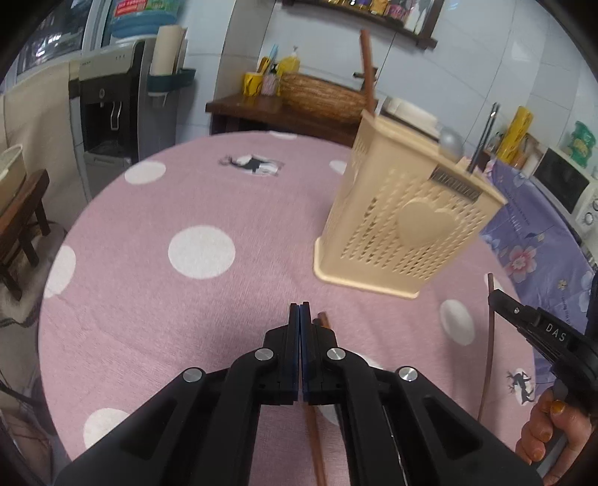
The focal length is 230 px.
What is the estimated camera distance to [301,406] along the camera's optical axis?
0.465ft

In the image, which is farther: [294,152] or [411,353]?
[294,152]

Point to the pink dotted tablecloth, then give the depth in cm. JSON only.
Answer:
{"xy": [179, 299], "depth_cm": 17.4}

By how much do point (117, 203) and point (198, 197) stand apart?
11.7 cm

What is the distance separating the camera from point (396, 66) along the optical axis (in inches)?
30.03

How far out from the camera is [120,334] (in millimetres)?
134

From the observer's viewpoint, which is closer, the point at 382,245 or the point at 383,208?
the point at 383,208

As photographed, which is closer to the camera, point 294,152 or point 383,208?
point 383,208

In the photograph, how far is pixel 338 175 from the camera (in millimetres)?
415

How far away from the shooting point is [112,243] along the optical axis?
18.6cm

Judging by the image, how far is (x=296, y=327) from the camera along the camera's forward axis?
0.324ft

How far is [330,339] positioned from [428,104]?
1.273 meters

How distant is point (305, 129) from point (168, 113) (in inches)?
21.02

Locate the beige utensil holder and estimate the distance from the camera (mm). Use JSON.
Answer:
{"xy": [404, 228], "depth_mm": 173}

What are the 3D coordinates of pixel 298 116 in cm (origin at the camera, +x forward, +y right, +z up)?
(68.1, -0.5, 45.2)

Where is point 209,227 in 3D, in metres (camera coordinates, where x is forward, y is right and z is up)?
(0.241, -0.100, 0.026)

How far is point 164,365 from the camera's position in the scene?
0.133 m

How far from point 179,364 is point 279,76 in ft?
3.498

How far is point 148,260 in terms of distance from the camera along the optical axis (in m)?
0.189
